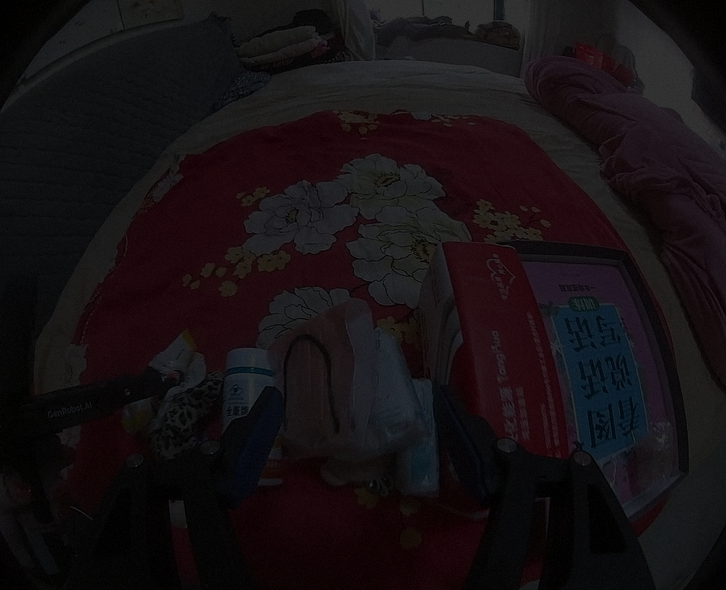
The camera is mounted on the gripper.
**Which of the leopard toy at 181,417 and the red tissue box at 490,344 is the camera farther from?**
The leopard toy.

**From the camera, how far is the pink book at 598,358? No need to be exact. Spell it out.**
Twenty-one centimetres.

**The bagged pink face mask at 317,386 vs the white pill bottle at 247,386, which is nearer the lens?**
The bagged pink face mask.

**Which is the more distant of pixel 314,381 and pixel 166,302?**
Pixel 166,302.

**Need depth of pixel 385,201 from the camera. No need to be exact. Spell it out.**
Thirty-five centimetres.

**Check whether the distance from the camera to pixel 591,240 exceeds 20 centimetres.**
Yes.

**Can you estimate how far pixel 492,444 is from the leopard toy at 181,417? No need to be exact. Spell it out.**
Twenty-one centimetres.

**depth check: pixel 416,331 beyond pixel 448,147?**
No.

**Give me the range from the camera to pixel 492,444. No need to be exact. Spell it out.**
Eight centimetres.

